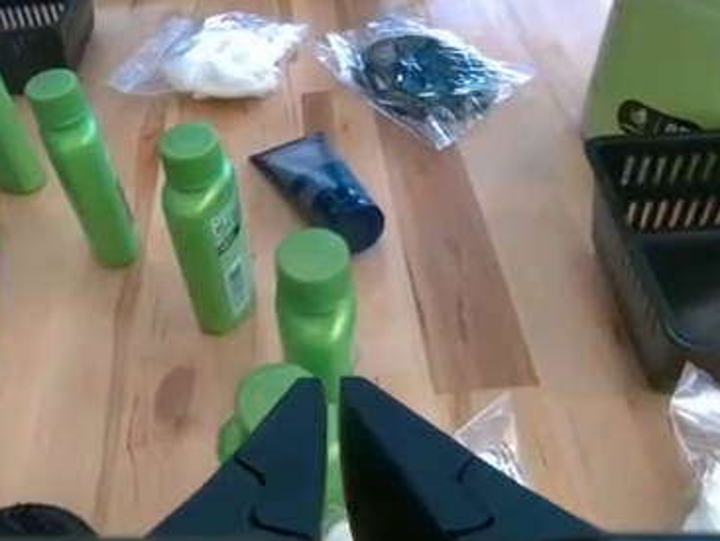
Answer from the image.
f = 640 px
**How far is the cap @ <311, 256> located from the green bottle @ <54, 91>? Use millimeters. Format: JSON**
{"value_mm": 147}

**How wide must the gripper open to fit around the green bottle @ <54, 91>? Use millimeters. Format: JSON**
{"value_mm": 24}

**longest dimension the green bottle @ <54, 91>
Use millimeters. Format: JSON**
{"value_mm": 99}

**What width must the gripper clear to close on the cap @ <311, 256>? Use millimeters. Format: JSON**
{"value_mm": 21}

